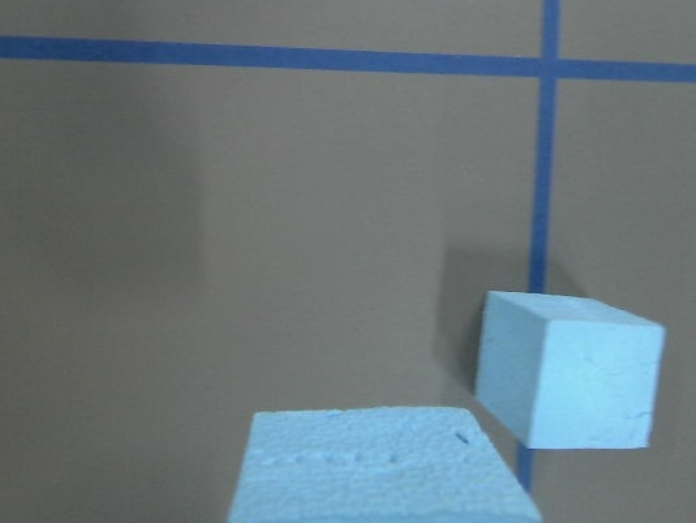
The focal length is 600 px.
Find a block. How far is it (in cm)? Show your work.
Location: (568, 365)
Endpoints: (479, 364), (655, 383)
Size in pixels = √((655 − 479)² + (383 − 364)²) = 177 px
True size ≈ 8.1 cm
Depth = focal length × true size ÷ size in pixels = 600 × 8.1 ÷ 177 = 27.5 cm
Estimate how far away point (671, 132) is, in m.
0.34
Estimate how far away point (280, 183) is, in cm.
30.4
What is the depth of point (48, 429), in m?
0.30
